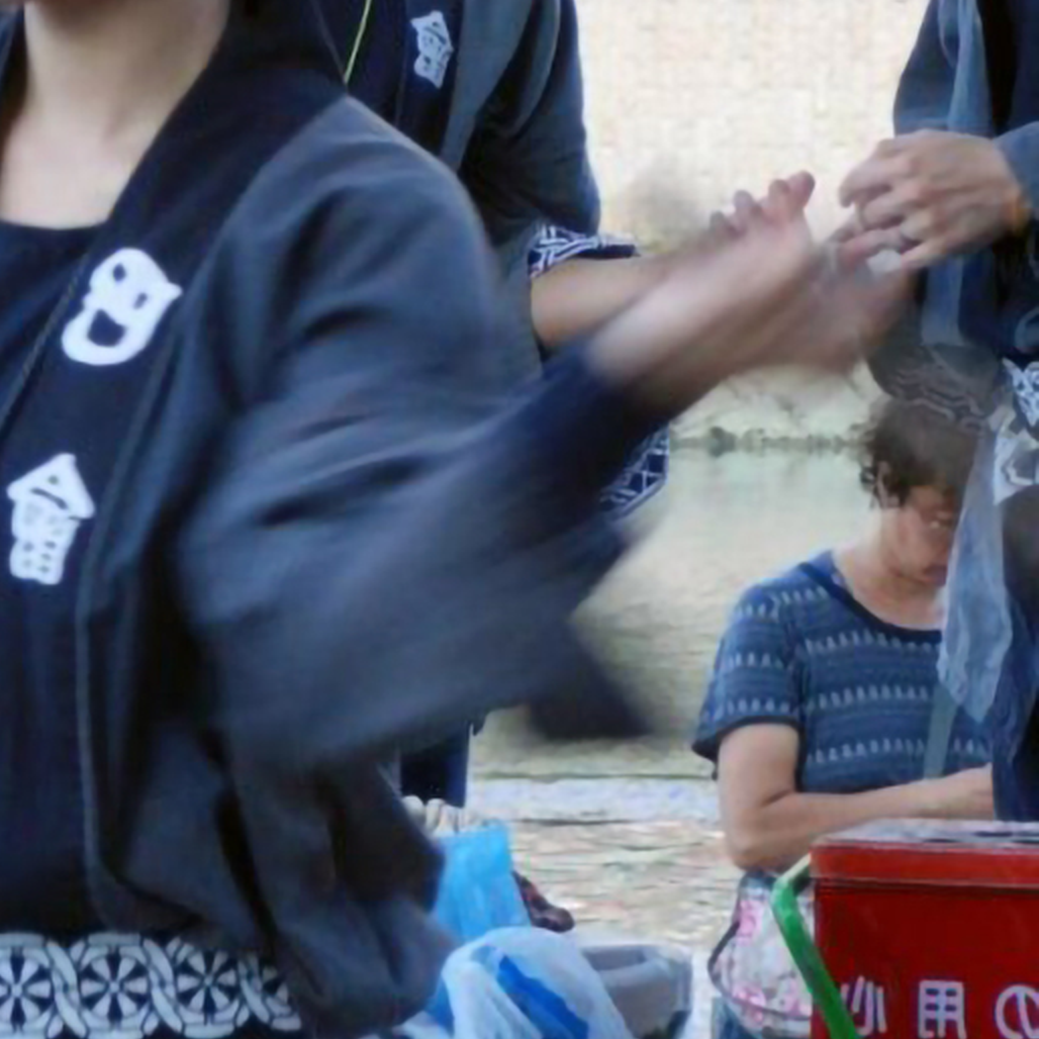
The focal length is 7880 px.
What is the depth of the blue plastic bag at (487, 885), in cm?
701.2
